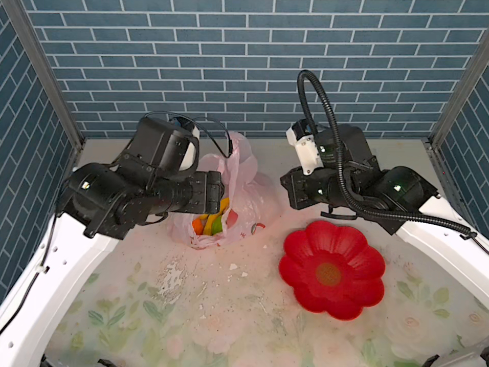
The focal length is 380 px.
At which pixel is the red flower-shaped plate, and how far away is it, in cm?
(332, 270), 94.7 cm
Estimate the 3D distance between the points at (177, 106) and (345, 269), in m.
0.681
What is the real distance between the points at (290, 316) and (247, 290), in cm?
11.7
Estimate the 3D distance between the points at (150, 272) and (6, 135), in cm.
47.6
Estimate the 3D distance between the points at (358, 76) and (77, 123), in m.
0.889
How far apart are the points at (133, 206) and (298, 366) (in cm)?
59.3
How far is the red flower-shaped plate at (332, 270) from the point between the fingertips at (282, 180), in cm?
34.5
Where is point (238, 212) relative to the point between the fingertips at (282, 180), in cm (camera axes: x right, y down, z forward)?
-8.9, 7.8, 15.5
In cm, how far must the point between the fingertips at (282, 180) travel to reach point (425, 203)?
29.8
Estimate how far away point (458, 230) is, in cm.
46.5
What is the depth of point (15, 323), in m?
0.383
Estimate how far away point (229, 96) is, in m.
1.145
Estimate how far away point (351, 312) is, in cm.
83.6
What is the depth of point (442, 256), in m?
0.475
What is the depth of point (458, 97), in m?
1.118
